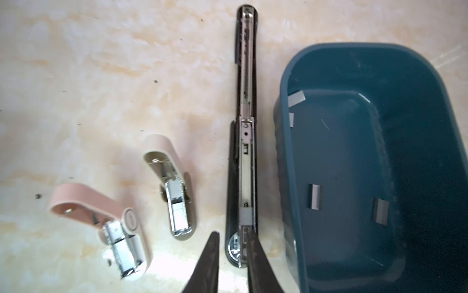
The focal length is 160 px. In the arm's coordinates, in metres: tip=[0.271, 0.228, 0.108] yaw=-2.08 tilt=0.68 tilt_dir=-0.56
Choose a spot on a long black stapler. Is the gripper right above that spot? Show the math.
Long black stapler: at (244, 152)
Where the gripper would land: (227, 214)
Offset right in the picture ~ 0.017 m
Offset up in the picture ~ 0.061 m
Picture right, in the arm's axes = (cos(yaw), sin(yaw)) = (cos(-2.08), sin(-2.08)) = (-0.487, -0.873)
Picture up, in the arm's axes = (-sin(yaw), cos(yaw)) = (0.873, -0.487)
Move = offset right * picture right + offset up * picture up = 0.017 * (-0.487, -0.873) + 0.061 * (0.873, -0.487) = (0.045, -0.045) m
Goal = tip + move = (0.271, 0.228) + (0.045, -0.045) = (0.316, 0.183) m
Distance to move = sqrt(0.045**2 + (-0.045)**2) = 0.064 m
Lined up (within 0.02 m)? 0.064 >= 0.02, so no
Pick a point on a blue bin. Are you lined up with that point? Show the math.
Blue bin: at (286, 152)
Where the gripper would land: (227, 214)
Offset right in the picture ~ 0.047 m
Offset up in the picture ~ 0.054 m
Picture right, in the arm's axes = (cos(yaw), sin(yaw)) = (cos(-2.08), sin(-2.08)) = (-0.487, -0.873)
Picture up, in the arm's axes = (-sin(yaw), cos(yaw)) = (0.873, -0.487)
Move = offset right * picture right + offset up * picture up = 0.047 * (-0.487, -0.873) + 0.054 * (0.873, -0.487) = (0.024, -0.067) m
Goal = tip + move = (0.271, 0.228) + (0.024, -0.067) = (0.295, 0.161) m
Distance to move = sqrt(0.024**2 + (-0.067)**2) = 0.071 m
Lined up (within 0.02 m)? 0.071 >= 0.02, so no
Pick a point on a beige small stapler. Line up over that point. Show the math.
Beige small stapler: at (174, 190)
Where the gripper would land: (227, 214)
Offset right in the picture ~ -0.055 m
Offset up in the picture ~ 0.024 m
Picture right, in the arm's axes = (cos(yaw), sin(yaw)) = (cos(-2.08), sin(-2.08)) = (-0.487, -0.873)
Picture up, in the arm's axes = (-sin(yaw), cos(yaw)) = (0.873, -0.487)
Move = offset right * picture right + offset up * picture up = -0.055 * (-0.487, -0.873) + 0.024 * (0.873, -0.487) = (0.048, 0.036) m
Goal = tip + move = (0.271, 0.228) + (0.048, 0.036) = (0.319, 0.264) m
Distance to move = sqrt(0.048**2 + 0.036**2) = 0.060 m
Already lined up (within 0.02 m)? 0.060 >= 0.02, so no
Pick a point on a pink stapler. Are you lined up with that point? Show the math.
Pink stapler: at (101, 210)
Where the gripper would land: (227, 214)
Offset right in the picture ~ -0.107 m
Offset up in the picture ~ 0.010 m
Picture right, in the arm's axes = (cos(yaw), sin(yaw)) = (cos(-2.08), sin(-2.08)) = (-0.487, -0.873)
Picture up, in the arm's axes = (-sin(yaw), cos(yaw)) = (0.873, -0.487)
Move = offset right * picture right + offset up * picture up = -0.107 * (-0.487, -0.873) + 0.010 * (0.873, -0.487) = (0.061, 0.089) m
Goal = tip + move = (0.271, 0.228) + (0.061, 0.089) = (0.332, 0.317) m
Distance to move = sqrt(0.061**2 + 0.089**2) = 0.108 m
Lined up (within 0.02 m)? 0.108 >= 0.02, so no
